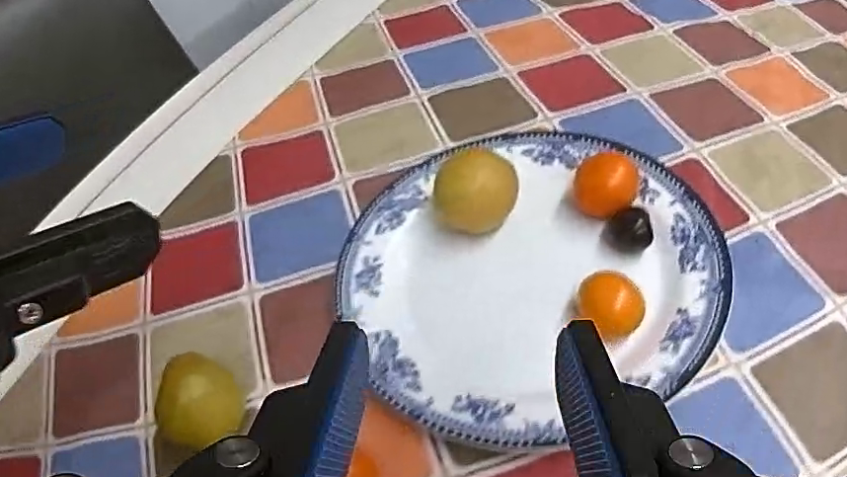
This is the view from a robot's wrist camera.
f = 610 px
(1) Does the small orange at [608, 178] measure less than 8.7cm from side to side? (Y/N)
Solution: Y
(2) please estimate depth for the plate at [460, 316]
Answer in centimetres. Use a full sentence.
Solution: The plate at [460, 316] has a depth from the camera of 31.5cm.
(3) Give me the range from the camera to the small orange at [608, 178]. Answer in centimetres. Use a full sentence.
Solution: The distance between the lens and the small orange at [608, 178] is 33.6cm.
